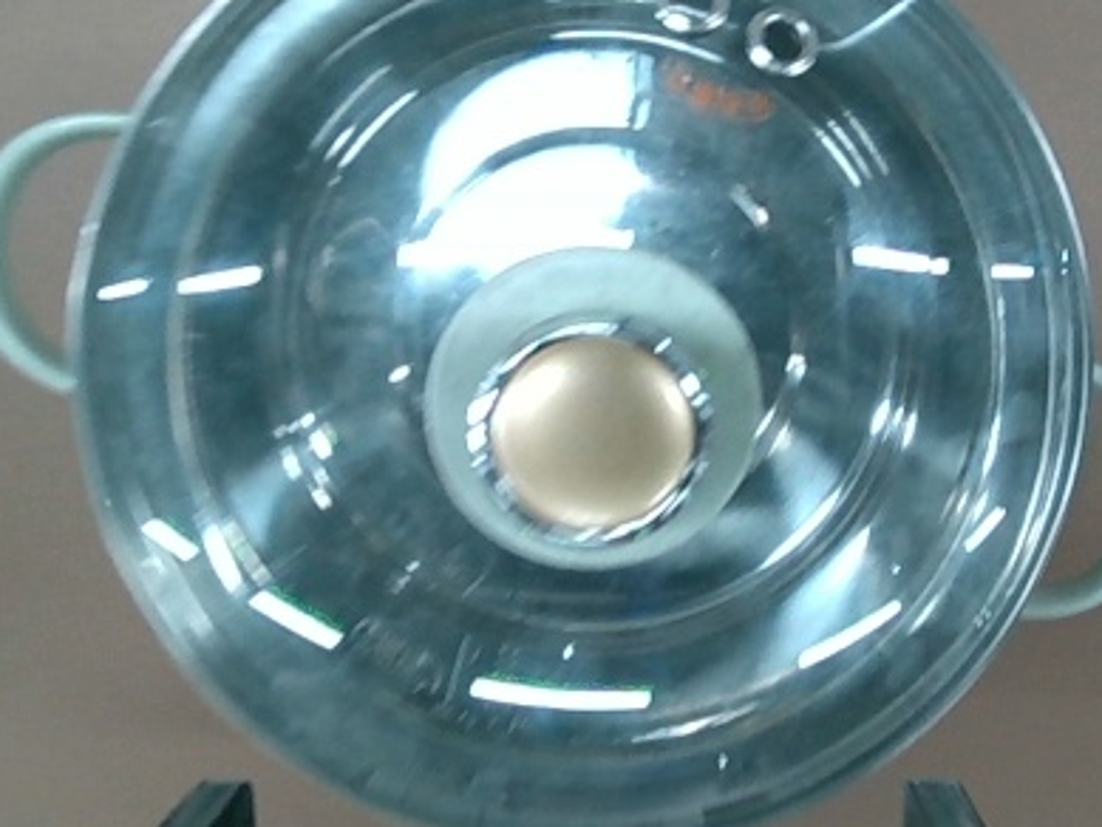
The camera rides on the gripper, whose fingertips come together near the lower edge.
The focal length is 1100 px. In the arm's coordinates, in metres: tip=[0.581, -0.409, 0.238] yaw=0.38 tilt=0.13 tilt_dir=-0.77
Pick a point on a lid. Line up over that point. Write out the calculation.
Lid: pixel (582, 312)
Where the gripper would land: (589, 424)
Gap right in the image ≈ 0.001 m
Gap up in the image ≈ 0.065 m
Image right, in the arm's axes = (cos(yaw), sin(yaw)) = (cos(0.38), sin(0.38)) = (0.929, 0.371)
Image up, in the arm's axes = (-sin(yaw), cos(yaw)) = (-0.371, 0.929)
Move = gap right × image right + gap up × image up = 0.001 × (0.929, 0.371) + 0.065 × (-0.371, 0.929) = (-0.023, 0.061) m
Target = tip + move = (0.581, -0.409) + (-0.023, 0.061) = (0.558, -0.348) m
Length of the move = √((-0.023)² + 0.061²) = 0.065 m
Already lined up (within 0.02 m)? 0.065 ≥ 0.02, so no
